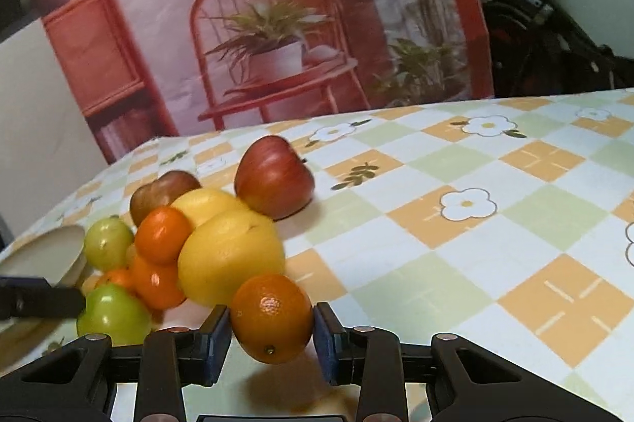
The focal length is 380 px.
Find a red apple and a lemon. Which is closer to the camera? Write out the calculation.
Red apple: pixel (273, 182), depth ≈ 26.4 cm
Lemon: pixel (237, 245), depth ≈ 19.7 cm
Depths: 19.7 < 26.4
Answer: lemon
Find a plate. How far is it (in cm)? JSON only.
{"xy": [56, 257], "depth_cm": 38.1}
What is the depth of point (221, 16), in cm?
84.9
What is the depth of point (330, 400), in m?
0.15
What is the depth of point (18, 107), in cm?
106.3
